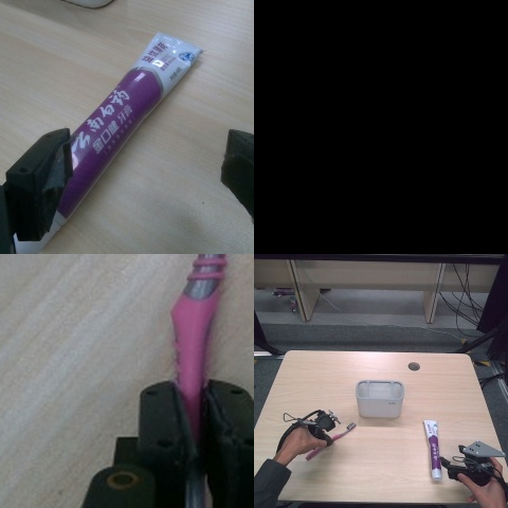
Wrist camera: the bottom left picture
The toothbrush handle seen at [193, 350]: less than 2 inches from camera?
No
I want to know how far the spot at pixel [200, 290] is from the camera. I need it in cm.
9.7 centimeters
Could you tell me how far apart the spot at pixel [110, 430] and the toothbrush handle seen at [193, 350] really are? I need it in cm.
3.6 centimeters
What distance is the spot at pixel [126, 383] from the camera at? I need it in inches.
4.5 inches
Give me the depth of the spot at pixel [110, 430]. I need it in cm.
11.5 centimeters
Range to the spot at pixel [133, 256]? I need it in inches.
4.4 inches
